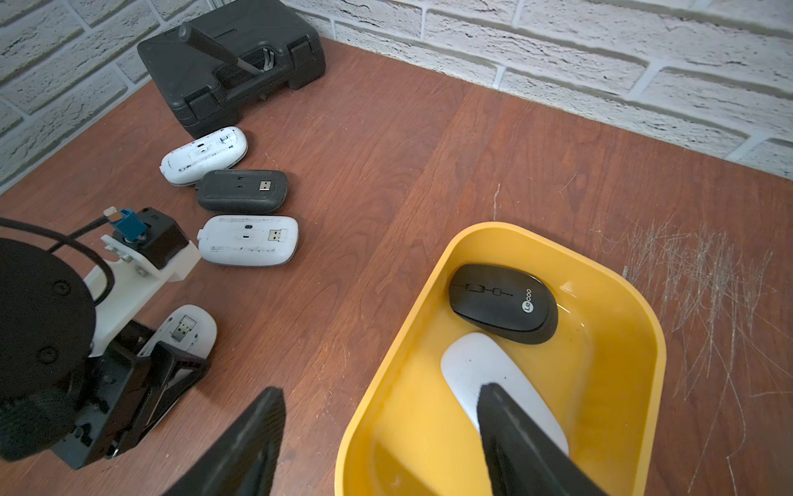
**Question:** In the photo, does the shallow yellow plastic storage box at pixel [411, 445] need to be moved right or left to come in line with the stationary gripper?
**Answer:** left

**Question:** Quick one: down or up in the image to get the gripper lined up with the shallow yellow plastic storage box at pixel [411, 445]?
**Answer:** down

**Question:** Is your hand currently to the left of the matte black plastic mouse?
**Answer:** Yep

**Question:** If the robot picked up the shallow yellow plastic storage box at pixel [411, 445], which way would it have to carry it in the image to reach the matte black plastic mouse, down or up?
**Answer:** up

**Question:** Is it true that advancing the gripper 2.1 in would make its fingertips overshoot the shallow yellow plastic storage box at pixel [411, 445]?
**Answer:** Nope

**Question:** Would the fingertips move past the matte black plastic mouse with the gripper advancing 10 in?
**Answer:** Yep

